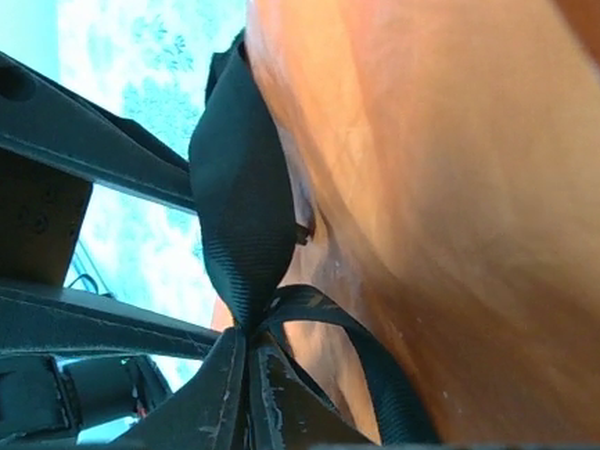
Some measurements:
Could you estimate how far the surface at [312, 45] is from the camera? (in mm) Roughly is fine. Say it as you would aloud. Answer: one hundred thirty-eight millimetres
the surface at [207, 198] further from lens than the surface at [112, 24]
True or false? Answer: false
Is the surface at [155, 83] farther from the camera than the surface at [341, 7]? True or false? Answer: true
i need the depth for the surface at [118, 405]
(in mm) Roughly is fine. Say it as you would aloud. Answer: five hundred eighteen millimetres
I'd like to know the distance between the surface at [118, 405] and the surface at [341, 7]. (in mm) Roughly is fine. Say it as you would aloud. Answer: four hundred seventy-two millimetres
Give me the depth of the surface at [304, 38]. (in mm) Roughly is fine. Say it as you would aloud. Answer: one hundred forty-one millimetres
Between the surface at [312, 45] and the surface at [207, 198], what's the distance? (in mm) Roughly is fine. Say it as you would aloud. Answer: forty-three millimetres
